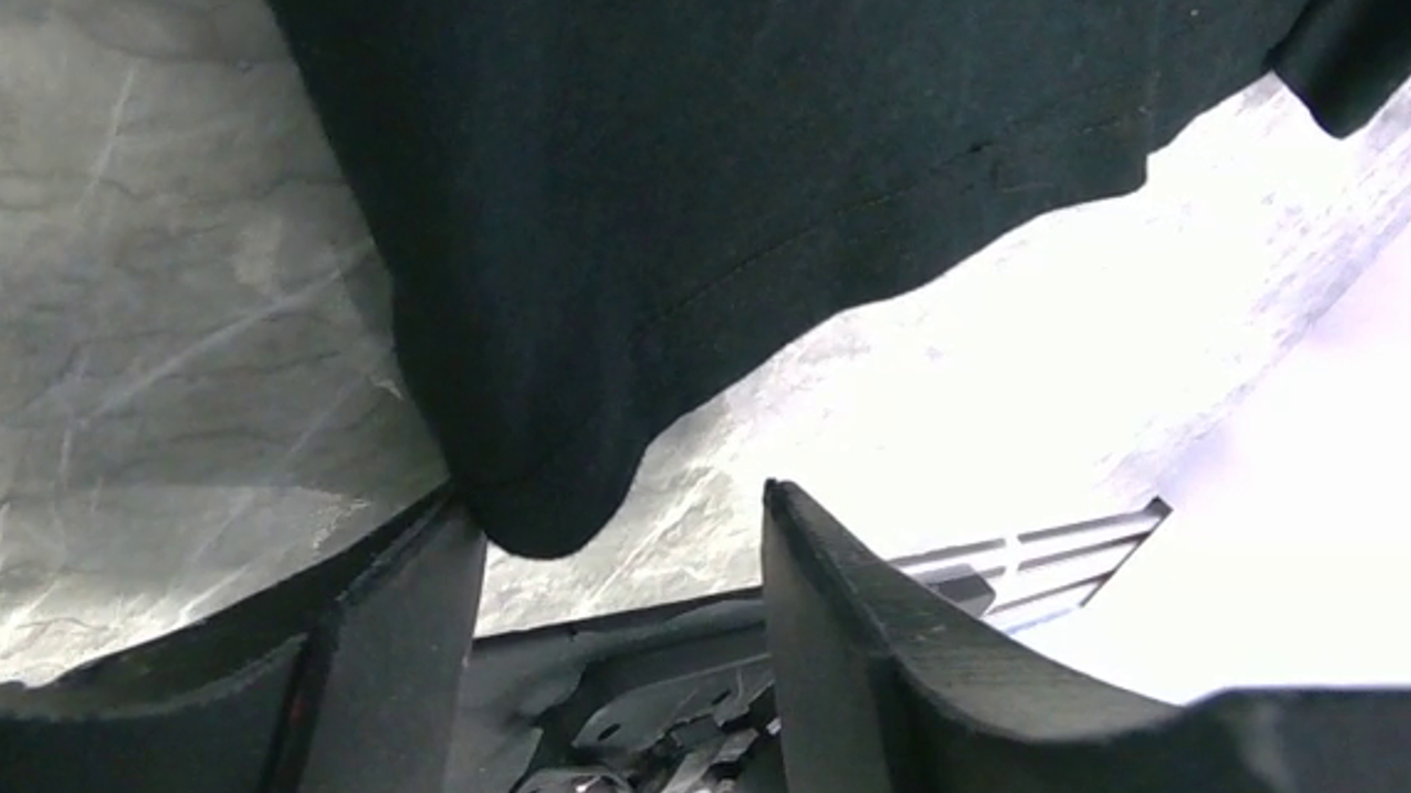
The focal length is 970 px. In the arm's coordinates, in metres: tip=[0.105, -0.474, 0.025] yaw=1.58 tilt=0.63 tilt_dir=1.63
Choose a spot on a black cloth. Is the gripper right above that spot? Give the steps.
Black cloth: at (683, 65)
Spot straight below the gripper: (608, 486)
Error right in the image ≈ 0.018 m
Error up in the image ≈ 0.063 m
Image right, in the arm's axes = (cos(yaw), sin(yaw)) = (cos(1.58), sin(1.58)) = (-0.009, 1.000)
Image up, in the arm's axes = (-sin(yaw), cos(yaw)) = (-1.000, -0.009)
Move = error right × image right + error up × image up = 0.018 × (-0.009, 1.000) + 0.063 × (-1.000, -0.009) = (-0.063, 0.017) m
Goal = tip + move = (0.105, -0.474) + (-0.063, 0.017) = (0.042, -0.457) m
Length of the move = √((-0.063)² + 0.017²) = 0.065 m
Lined up (within 0.02 m)? 0.065 ≥ 0.02, so no
